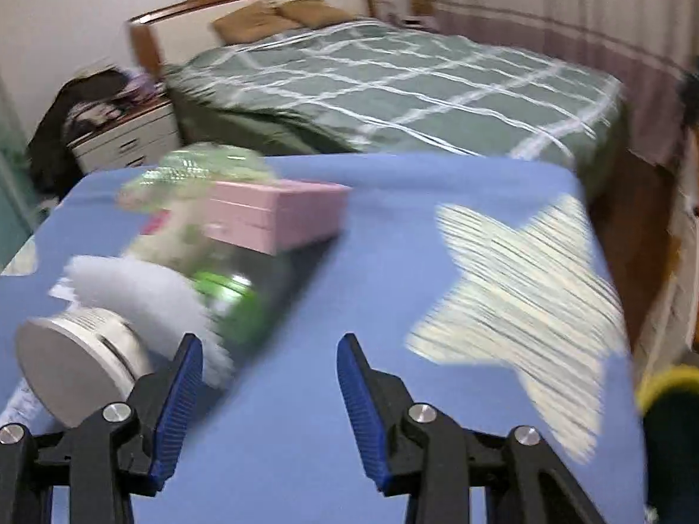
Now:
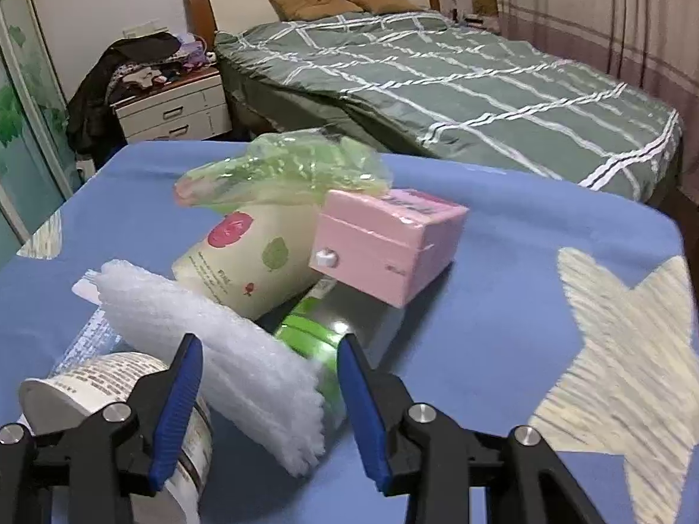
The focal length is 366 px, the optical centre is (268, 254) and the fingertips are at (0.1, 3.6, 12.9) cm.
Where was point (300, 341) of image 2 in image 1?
[207, 287]
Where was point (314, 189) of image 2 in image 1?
[206, 184]
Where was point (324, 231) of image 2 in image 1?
[212, 209]
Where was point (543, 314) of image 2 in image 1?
[422, 258]
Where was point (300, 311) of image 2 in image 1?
[205, 267]
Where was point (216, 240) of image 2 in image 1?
[147, 230]
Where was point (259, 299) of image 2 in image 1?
[181, 267]
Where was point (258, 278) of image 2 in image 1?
[179, 252]
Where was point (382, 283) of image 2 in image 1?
[256, 239]
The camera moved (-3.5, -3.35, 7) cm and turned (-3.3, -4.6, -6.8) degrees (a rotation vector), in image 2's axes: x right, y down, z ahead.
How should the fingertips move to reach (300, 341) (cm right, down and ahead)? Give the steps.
Same point in image 1: (207, 287)
Lens distortion: small
Corrected for the turn = (207, 287) rotated by (3.3, 4.6, 6.8) degrees = (235, 260)
Parallax in y = 260 - 341 = -81 px
Pixels from centre = 260 - 254 = 6 px
Depth = (focal length * move down - pixels from centre * move ahead) / parallax = (366 * (-3.35) - 6 * 7) / (-81) = (-1226.1 - 42) / (-81) = -1268.1 / (-81) = 15.7 cm
Right of the camera = (x - centre x) * depth / focal length = (300 - 268) * 15.7 / 366 = 1.4 cm
Down from the camera = (y - centre y) * depth / focal length = (341 - 254) * 15.7 / 366 = 3.7 cm
Offset = (right, down, depth) - fingertips = (1.4, 3.7, 15.7) - (0.1, 3.6, 12.9) = (1.3, 0.1, 2.8) cm
Between the fingers? no
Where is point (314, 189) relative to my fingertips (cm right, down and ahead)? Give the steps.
Same point in image 1: (206, 184)
Lens distortion: small
Corrected for the turn = (206, 184) rotated by (3.3, 4.6, 6.8) degrees = (245, 158)
Parallax in x = 245 - 314 = -69 px
Pixels from centre = 245 - 268 = -23 px
Depth = (focal length * move right - pixels from centre * move ahead) / parallax = (366 * (-3.5) - (-23) * 7) / (-69) = (-1281 - (-161)) / (-69) = -1120 / (-69) = 16.2 cm
Right of the camera = (x - centre x) * depth / focal length = (314 - 268) * 16.2 / 366 = 2.0 cm
Down from the camera = (y - centre y) * depth / focal length = (189 - 254) * 16.2 / 366 = -2.9 cm
Offset = (right, down, depth) - fingertips = (2.0, -2.9, 16.2) - (0.1, 3.6, 12.9) = (1.9, -6.5, 3.3) cm
Between the fingers? no
